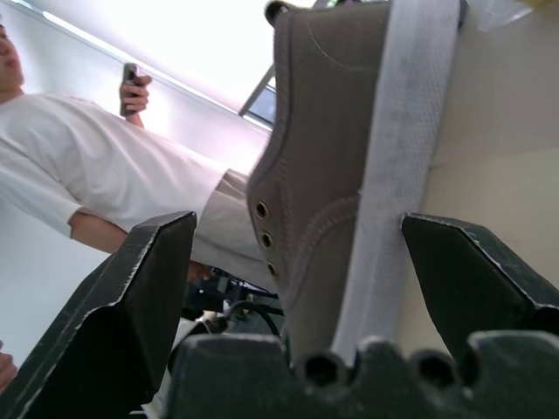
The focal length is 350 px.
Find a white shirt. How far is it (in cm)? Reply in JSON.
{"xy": [96, 184], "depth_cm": 95.0}
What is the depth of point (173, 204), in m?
0.99
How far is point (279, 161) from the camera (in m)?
0.13
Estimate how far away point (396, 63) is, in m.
0.09
